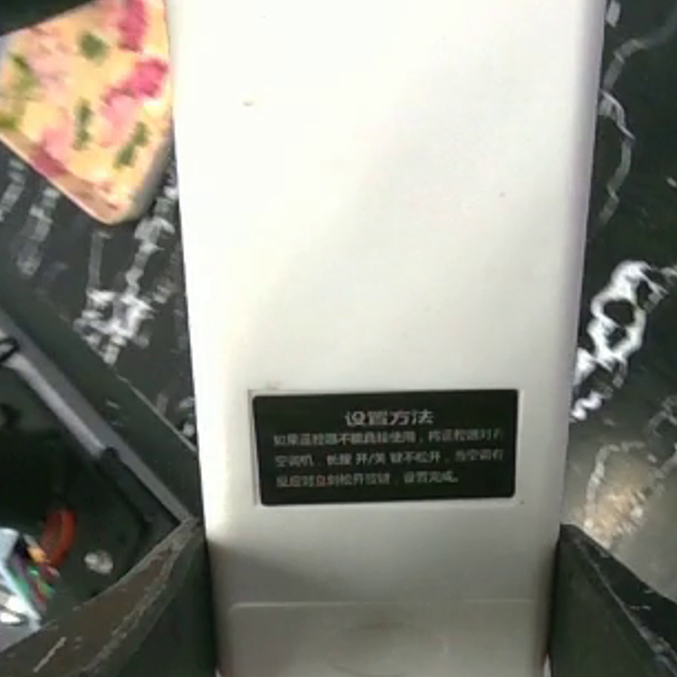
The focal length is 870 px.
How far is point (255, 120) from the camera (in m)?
0.104
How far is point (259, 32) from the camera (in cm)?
10.1
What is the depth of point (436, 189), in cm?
10.8
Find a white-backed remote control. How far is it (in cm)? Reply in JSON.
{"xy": [383, 71], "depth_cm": 10.2}
